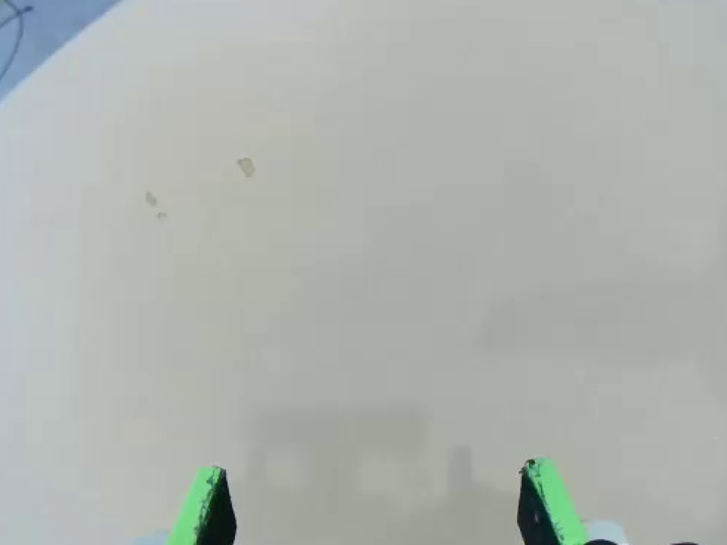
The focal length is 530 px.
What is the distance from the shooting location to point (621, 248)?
25.3 centimetres

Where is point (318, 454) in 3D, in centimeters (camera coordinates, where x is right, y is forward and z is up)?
(-2.3, 25.1, -8.9)

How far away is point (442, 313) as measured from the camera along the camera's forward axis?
25.9 cm

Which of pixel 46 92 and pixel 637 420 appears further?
pixel 46 92

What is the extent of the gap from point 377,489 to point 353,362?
2.51 inches

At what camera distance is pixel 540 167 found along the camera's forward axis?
26.8 cm

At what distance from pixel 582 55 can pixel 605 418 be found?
20.5 centimetres

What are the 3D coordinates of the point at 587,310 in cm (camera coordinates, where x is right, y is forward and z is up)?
(11.1, 24.9, -1.8)

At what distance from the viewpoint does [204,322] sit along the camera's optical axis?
0.899 feet

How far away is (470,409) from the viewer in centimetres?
24.6

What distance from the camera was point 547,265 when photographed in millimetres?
257

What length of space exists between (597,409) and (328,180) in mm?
182

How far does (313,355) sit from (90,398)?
0.135 metres

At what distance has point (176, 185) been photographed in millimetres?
295

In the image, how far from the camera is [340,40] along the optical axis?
0.990ft

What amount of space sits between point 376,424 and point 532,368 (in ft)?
0.267

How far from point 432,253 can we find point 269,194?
0.093 metres

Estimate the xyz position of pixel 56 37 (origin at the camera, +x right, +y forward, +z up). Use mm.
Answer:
(-972, 1391, 765)

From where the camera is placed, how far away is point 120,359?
27.6 cm
